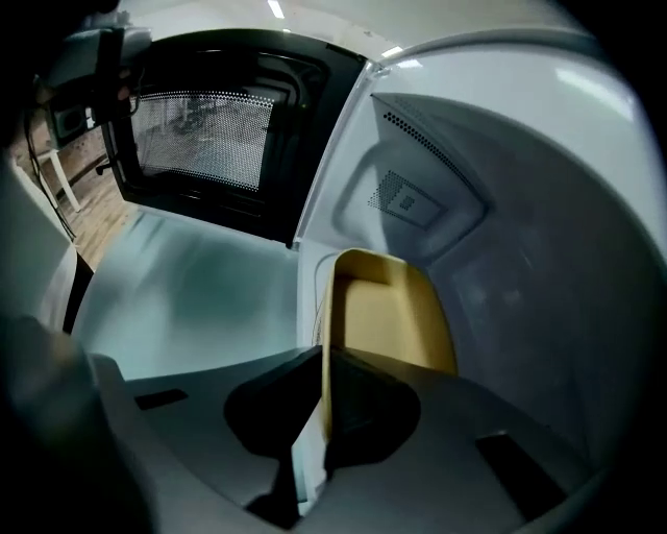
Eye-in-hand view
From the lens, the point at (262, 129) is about 13.0 cm away.
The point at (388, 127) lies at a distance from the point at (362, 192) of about 7.5 cm.
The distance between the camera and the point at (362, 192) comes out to 17.2 cm.
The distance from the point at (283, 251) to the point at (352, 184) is 16.0 cm.
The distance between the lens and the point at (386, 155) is 13.4 cm.
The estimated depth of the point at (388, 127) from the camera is 10.8 cm.
